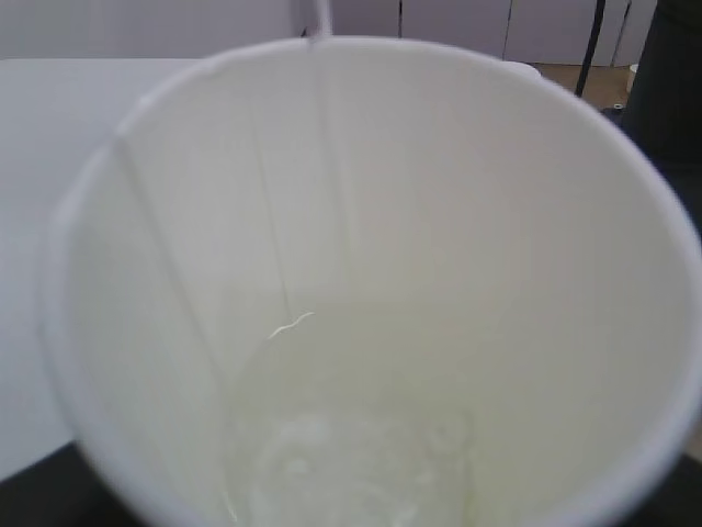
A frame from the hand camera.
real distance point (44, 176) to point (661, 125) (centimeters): 44
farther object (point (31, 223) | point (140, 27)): point (140, 27)
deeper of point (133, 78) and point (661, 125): point (133, 78)
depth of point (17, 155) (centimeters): 44
